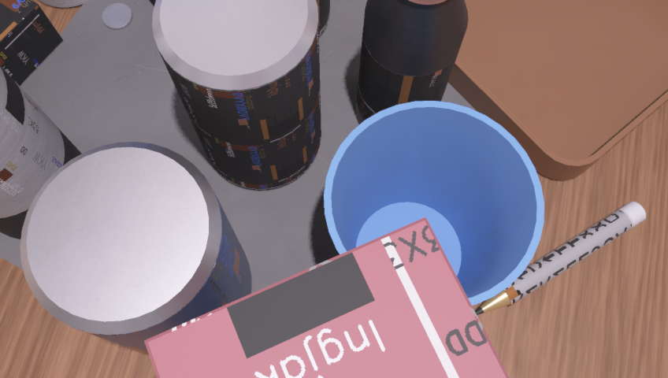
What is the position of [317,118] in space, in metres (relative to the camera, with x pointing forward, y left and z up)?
(0.327, 0.008, 0.035)

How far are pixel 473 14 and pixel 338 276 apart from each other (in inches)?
11.58

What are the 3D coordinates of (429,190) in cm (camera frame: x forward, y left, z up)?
(33.8, -5.0, -0.1)

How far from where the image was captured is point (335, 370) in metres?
0.136

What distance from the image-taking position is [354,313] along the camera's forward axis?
140mm

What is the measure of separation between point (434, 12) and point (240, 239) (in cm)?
16.1

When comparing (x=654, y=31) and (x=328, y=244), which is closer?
(x=328, y=244)

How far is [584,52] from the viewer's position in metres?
0.387

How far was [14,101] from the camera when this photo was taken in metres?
0.272

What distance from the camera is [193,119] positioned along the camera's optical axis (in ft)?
0.978

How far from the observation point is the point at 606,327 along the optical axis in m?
0.339

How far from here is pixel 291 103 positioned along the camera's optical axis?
27.6cm

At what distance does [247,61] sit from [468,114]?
0.311ft

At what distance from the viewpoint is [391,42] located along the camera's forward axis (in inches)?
10.87

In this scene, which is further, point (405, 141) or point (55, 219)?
point (405, 141)

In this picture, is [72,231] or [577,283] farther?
[577,283]

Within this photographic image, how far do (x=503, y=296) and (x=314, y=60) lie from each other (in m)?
0.157
